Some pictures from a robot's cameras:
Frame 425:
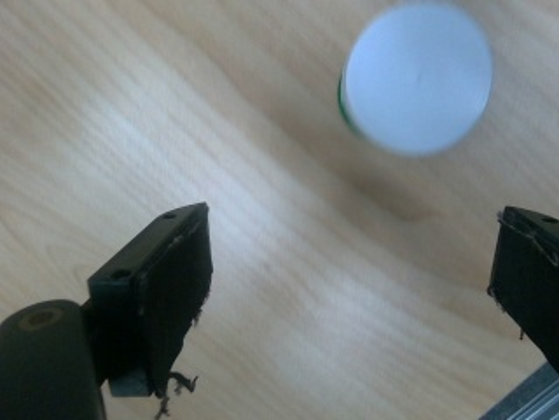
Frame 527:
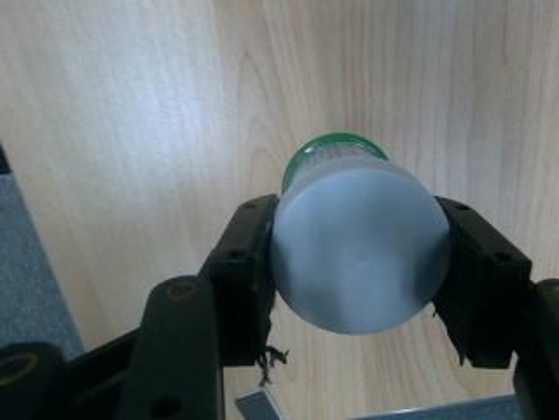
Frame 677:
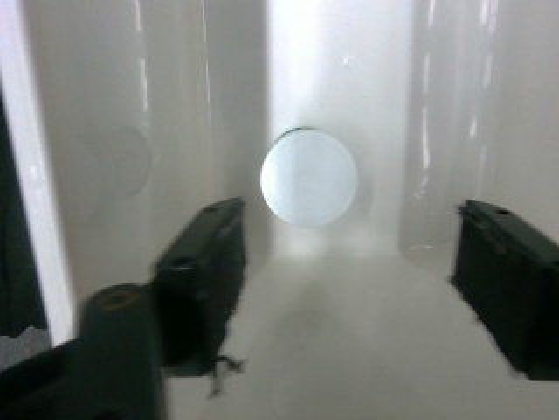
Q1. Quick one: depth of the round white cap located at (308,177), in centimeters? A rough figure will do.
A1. roughly 17 cm

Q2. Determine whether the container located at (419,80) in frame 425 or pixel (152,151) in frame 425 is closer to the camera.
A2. the container located at (419,80) in frame 425

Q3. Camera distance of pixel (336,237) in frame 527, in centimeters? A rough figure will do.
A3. roughly 8 cm

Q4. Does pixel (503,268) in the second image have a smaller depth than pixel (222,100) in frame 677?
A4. yes

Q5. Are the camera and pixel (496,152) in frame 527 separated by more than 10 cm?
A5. yes

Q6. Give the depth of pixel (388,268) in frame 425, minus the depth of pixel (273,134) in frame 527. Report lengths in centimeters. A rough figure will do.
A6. -3 cm

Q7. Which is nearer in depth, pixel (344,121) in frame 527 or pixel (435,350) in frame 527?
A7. pixel (344,121) in frame 527

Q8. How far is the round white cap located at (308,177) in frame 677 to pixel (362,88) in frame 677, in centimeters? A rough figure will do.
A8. roughly 7 cm

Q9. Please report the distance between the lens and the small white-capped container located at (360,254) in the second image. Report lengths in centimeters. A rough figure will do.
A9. roughly 8 cm

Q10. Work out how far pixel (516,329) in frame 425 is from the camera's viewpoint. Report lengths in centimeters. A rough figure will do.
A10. roughly 17 cm

